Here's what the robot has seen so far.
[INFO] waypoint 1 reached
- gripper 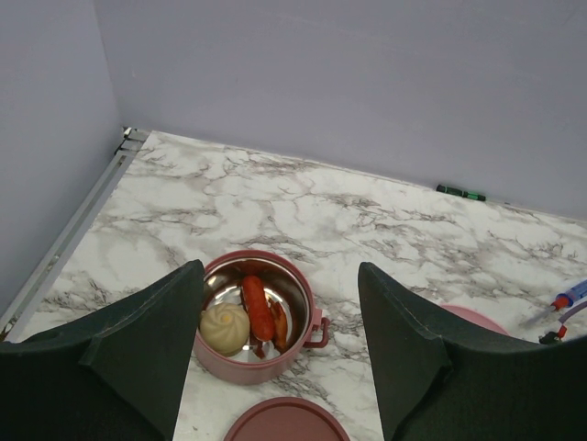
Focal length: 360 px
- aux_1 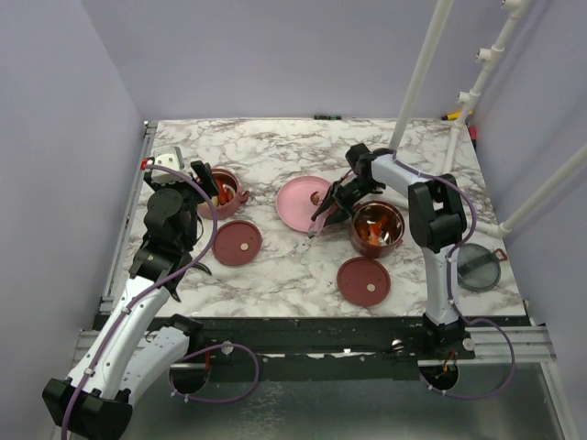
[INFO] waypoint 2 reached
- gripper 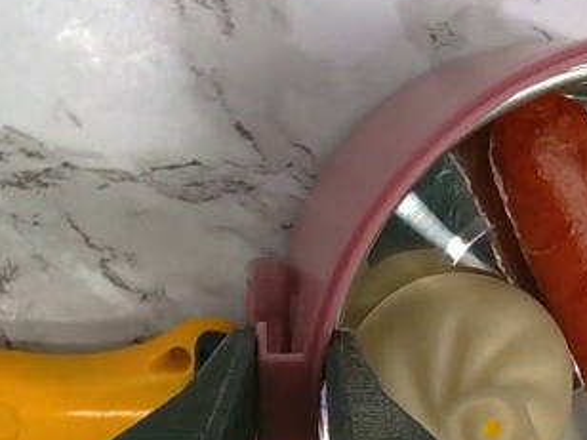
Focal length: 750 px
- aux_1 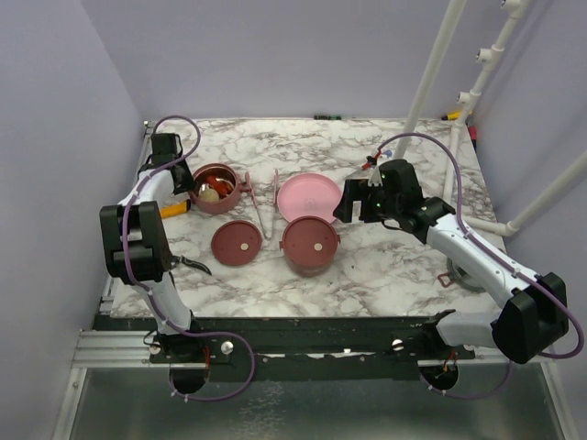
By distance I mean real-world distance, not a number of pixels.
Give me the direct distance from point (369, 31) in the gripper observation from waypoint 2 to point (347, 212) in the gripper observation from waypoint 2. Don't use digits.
seven centimetres

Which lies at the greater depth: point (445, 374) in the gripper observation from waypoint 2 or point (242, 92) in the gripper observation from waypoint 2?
point (242, 92) in the gripper observation from waypoint 2

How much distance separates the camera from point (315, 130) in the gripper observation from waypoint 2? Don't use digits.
twenty centimetres

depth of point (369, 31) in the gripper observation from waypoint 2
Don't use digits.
nineteen centimetres

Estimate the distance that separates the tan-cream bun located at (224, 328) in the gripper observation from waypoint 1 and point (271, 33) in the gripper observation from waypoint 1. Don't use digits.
forty-two centimetres

